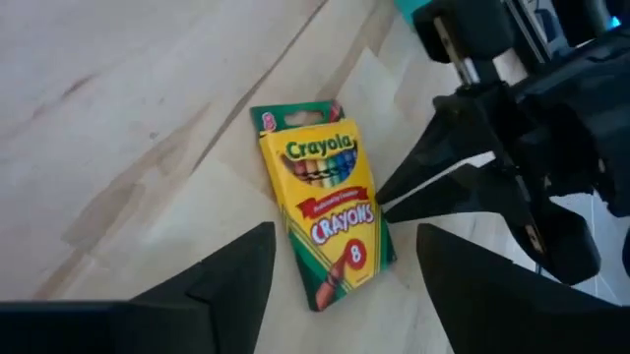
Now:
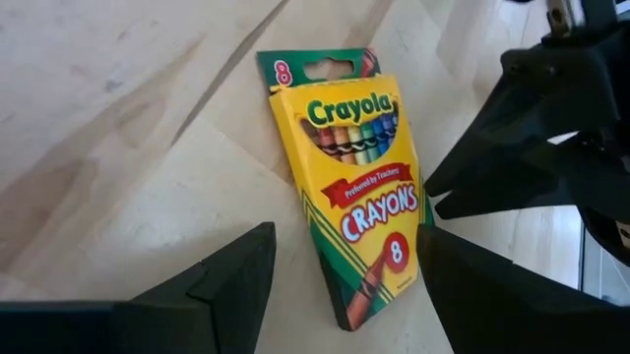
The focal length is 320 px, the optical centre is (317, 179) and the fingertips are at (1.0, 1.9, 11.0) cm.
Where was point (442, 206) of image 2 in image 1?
[389, 213]
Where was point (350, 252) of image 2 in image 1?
[319, 252]
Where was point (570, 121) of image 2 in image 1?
[470, 148]
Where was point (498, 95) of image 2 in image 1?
[432, 128]
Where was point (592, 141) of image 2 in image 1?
[498, 164]
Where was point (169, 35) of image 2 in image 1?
[190, 100]
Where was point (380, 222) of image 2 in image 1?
[342, 230]
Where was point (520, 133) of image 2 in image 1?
[438, 156]
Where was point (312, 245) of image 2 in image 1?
[290, 246]
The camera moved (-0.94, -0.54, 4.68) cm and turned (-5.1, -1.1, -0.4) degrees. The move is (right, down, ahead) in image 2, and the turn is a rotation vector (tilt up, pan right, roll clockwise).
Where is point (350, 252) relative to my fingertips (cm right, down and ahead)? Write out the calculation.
Same point in image 1: (319, 252)
Lens distortion: small
With the camera's turn undone = (319, 252) rotated by (5.1, 1.1, 0.4) degrees = (325, 223)
Parallax in y = 223 - 252 = -29 px
Pixels from centre = 223 - 179 = 44 px
Depth = (focal length × move down - pixels from centre × move ahead) / parallax = (320 × (-0.54) - 44 × 4.68) / (-29) = (-172.8 - 205.92) / (-29) = -378.72 / (-29) = 13.1 cm
Right of the camera = (x - centre x) × depth / focal length = (350 - 317) × 13.1 / 320 = 1.4 cm
Down from the camera = (y - centre y) × depth / focal length = (252 - 179) × 13.1 / 320 = 3.0 cm
From the fingertips = (right, down, depth) - fingertips = (1.4, 3.0, 13.1) - (1.0, 1.9, 11.0) = (0.4, 1.1, 2.1) cm
Between the fingers? no
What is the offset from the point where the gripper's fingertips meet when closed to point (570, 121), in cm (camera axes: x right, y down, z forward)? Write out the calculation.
Same point in image 1: (470, 148)
Lens distortion: small
With the camera's turn undone = (470, 148) rotated by (5.1, 1.1, 0.4) degrees = (480, 120)
Parallax in x = 480 - 570 = -90 px
Pixels from centre = 480 - 317 = 163 px
Depth = (focal length × move right - pixels from centre × move ahead) / parallax = (320 × (-0.94) - 163 × 4.68) / (-90) = (-300.8 - 762.84) / (-90) = -1063.64 / (-90) = 11.8 cm
Right of the camera ≈ 9.5 cm
Down from the camera ≈ -2.2 cm
From the fingertips = (right, down, depth) - fingertips = (9.5, -2.2, 11.8) - (1.0, 1.9, 11.0) = (8.5, -4.1, 0.8) cm
Between the fingers? no
